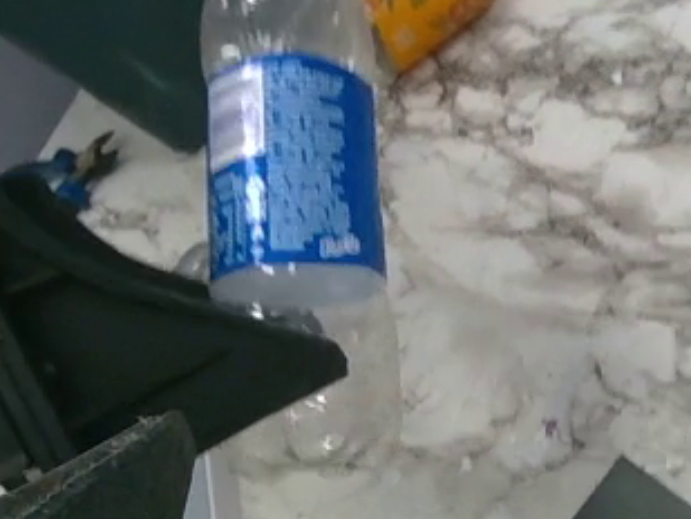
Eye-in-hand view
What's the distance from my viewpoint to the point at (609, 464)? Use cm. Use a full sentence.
The distance from the camera to the point at (609, 464) comes out to 38 centimetres.
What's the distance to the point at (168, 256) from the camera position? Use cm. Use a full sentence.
The camera is separated from the point at (168, 256) by 61 centimetres.
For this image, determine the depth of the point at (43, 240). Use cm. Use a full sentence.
The estimated depth of the point at (43, 240) from the camera is 24 centimetres.
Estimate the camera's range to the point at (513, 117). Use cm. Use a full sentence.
Looking through the camera, the point at (513, 117) is about 50 centimetres away.
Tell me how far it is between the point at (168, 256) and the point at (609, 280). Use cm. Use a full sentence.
The distance separating the point at (168, 256) and the point at (609, 280) is roughly 31 centimetres.
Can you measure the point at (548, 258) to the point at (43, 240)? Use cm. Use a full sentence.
The segment joining the point at (548, 258) and the point at (43, 240) has a length of 27 centimetres.
